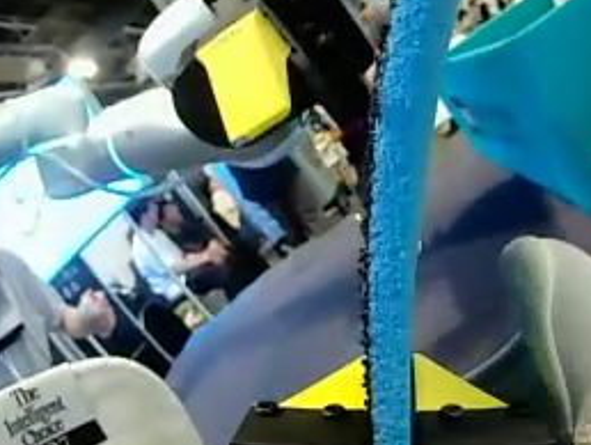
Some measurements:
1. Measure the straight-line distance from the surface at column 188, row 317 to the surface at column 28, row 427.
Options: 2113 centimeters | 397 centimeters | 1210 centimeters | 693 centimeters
397 centimeters
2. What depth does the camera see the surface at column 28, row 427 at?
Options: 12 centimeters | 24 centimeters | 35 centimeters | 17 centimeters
12 centimeters
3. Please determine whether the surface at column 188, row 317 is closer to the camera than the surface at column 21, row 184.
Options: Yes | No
No
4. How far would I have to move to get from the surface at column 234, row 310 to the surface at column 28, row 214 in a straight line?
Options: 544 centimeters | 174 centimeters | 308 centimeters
174 centimeters
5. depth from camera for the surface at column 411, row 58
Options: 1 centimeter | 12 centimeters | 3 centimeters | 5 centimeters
5 centimeters
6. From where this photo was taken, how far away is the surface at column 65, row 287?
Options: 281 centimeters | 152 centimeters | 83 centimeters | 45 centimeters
281 centimeters
